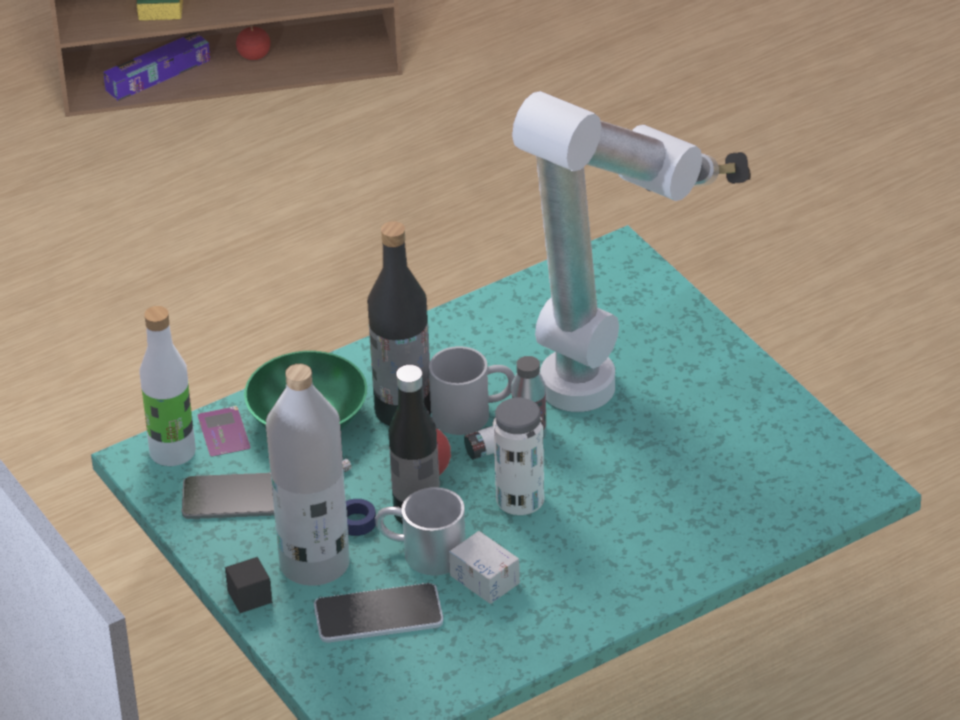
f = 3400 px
The 3D distance between the phone at <227, 496> and the box at <484, 567> comes to thirty-seven centimetres.
A straight line from the mug at <428, 528> to the surface at <299, 534> would be sixteen centimetres long.
A string stretched from the surface at <211, 699> to the surface at <118, 409> would measure sixty-six centimetres.
The camera is separated from the phone at <227, 496> by four hundred thirty-one centimetres.
The range offset of the surface at <118, 409> beyond the mug at <428, 528> is one hundred twenty-two centimetres.
The surface at <481, 378> is at a depth of four hundred thirty-six centimetres.
Depth-wise, of the surface at <148, 561> and the box at <484, 567>, the nearer is the box at <484, 567>.
